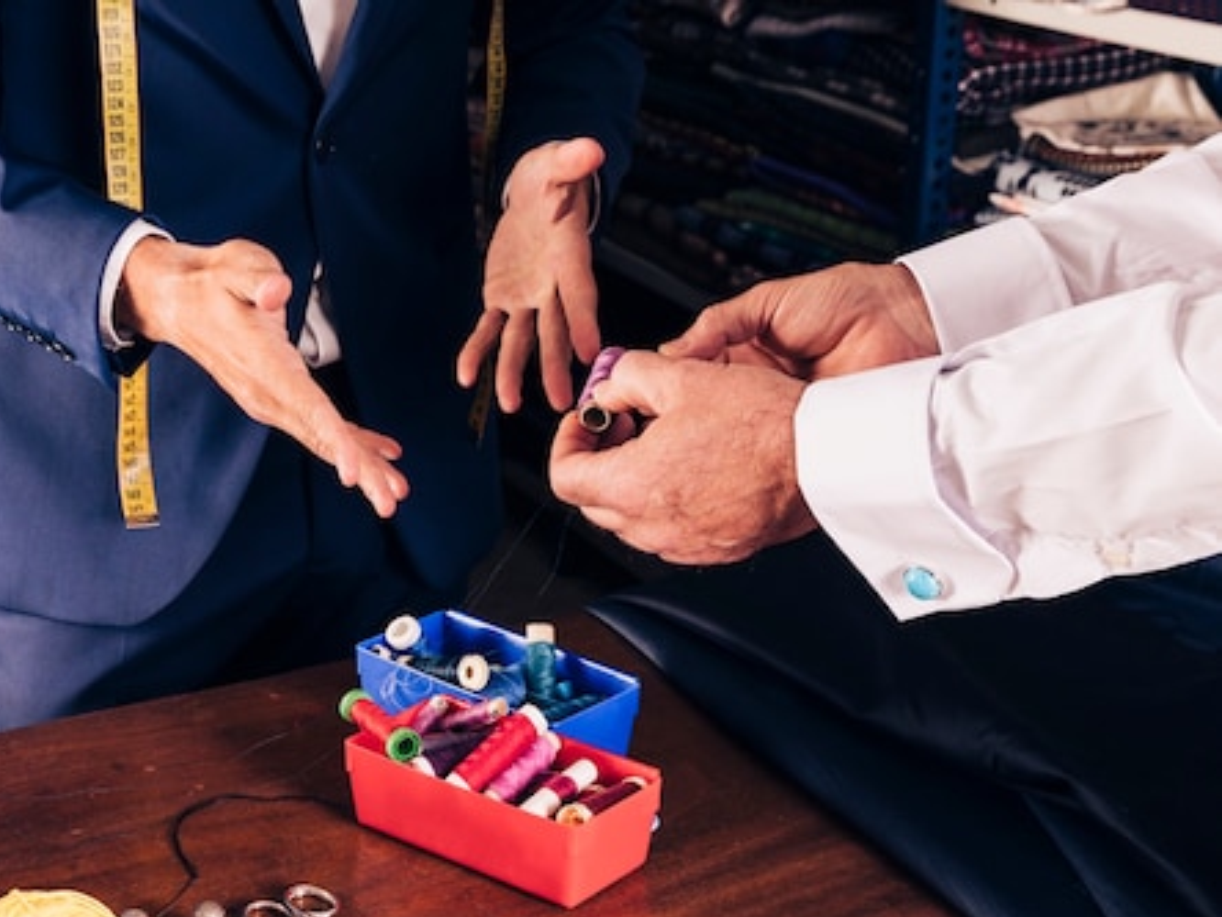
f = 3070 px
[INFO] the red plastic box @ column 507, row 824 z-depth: 1.52 metres
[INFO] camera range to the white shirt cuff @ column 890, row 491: 1.47 metres
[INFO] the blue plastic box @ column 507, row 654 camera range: 1.68 metres
